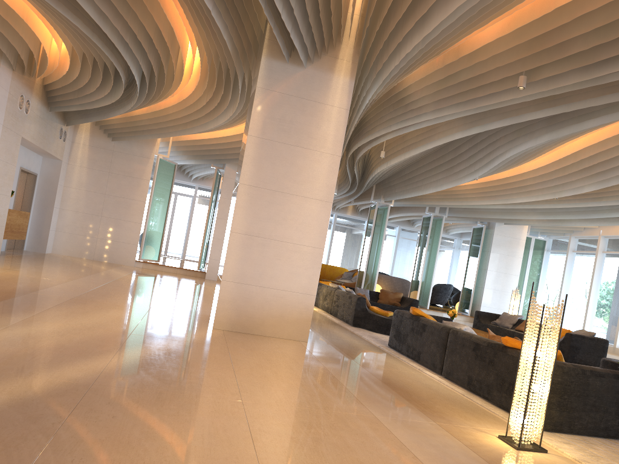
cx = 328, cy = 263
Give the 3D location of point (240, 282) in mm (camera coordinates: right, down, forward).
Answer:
(-1115, 250, 6854)

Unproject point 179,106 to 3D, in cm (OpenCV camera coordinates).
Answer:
(-326, -345, 1178)

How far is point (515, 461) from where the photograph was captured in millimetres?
3496

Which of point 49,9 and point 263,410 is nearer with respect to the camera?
point 263,410

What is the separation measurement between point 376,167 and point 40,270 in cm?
764

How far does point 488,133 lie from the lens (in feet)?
31.4

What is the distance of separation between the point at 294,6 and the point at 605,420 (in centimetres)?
489

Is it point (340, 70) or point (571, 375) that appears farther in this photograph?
point (340, 70)

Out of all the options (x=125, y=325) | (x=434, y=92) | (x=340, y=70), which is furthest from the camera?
(x=434, y=92)

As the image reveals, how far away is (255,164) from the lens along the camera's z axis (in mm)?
6844

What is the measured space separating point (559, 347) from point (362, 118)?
5.96 m

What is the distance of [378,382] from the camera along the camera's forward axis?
527 cm

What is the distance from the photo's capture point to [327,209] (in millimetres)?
7082

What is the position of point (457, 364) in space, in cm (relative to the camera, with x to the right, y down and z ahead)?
(142, 111, 585)

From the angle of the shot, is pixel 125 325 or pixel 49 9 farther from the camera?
pixel 49 9

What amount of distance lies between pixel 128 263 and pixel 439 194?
9492 millimetres

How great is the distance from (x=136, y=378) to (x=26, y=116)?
9965 millimetres

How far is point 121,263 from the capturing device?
51.9ft

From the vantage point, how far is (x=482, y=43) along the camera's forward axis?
249 inches

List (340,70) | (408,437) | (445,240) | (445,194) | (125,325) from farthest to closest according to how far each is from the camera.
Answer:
(445,240), (445,194), (340,70), (125,325), (408,437)

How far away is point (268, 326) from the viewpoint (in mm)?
6955

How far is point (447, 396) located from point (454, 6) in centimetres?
362

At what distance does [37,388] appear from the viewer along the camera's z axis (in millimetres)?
3250
